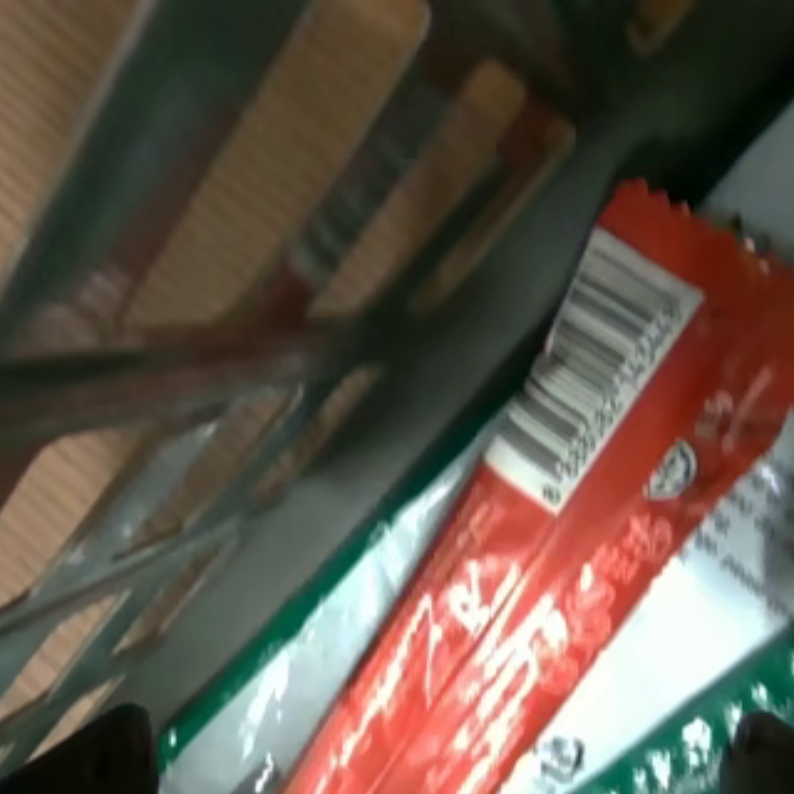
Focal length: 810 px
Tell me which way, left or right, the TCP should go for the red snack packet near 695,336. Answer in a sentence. To grasp the red snack packet near 695,336, the jaws have to slide right.
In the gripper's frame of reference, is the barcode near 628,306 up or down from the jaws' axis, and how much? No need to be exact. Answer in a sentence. For the arm to point straight at the barcode near 628,306, its up/down shift in the gripper's own frame is 4 centimeters up.
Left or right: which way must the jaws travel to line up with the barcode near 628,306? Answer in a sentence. For alignment with the barcode near 628,306, the direction of travel is right.
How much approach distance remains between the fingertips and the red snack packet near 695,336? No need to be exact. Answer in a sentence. In the gripper's forward direction, the gap from the tips to the red snack packet near 695,336 measures 2 centimeters.
